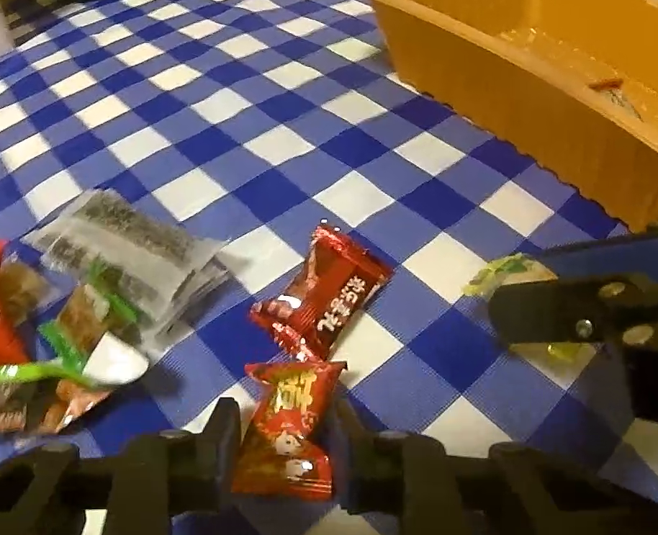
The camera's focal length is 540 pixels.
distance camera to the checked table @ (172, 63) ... 34.8 centimetres
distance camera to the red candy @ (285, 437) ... 14.6 centimetres
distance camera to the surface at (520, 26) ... 38.7 centimetres
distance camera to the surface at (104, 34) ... 39.0 centimetres
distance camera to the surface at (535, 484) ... 7.9 centimetres
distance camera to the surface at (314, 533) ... 15.2 centimetres
